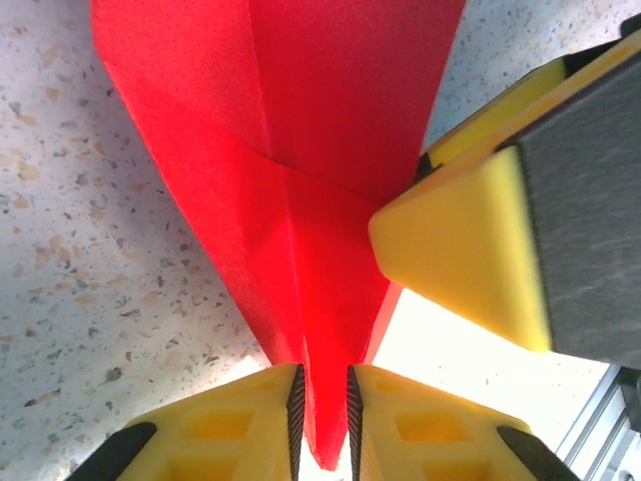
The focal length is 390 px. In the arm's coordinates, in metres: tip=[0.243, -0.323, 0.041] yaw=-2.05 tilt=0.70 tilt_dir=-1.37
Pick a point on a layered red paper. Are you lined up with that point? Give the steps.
Layered red paper: at (278, 112)
Where the gripper would land if it went straight down: (276, 350)
Error right in the image ≈ -0.002 m
Error up in the image ≈ 0.068 m
Image right, in the arm's axes = (cos(yaw), sin(yaw)) = (cos(-2.05), sin(-2.05)) = (-0.461, -0.887)
Image up, in the arm's axes = (-sin(yaw), cos(yaw)) = (0.887, -0.461)
Move = error right · image right + error up · image up = -0.002 · (-0.461, -0.887) + 0.068 · (0.887, -0.461) = (0.061, -0.030) m
Target = tip + move = (0.243, -0.323) + (0.061, -0.030) = (0.304, -0.353) m
Length of the move = √(0.061² + (-0.030)²) = 0.068 m
Lined up (within 0.02 m)? 0.068 ≥ 0.02, so no
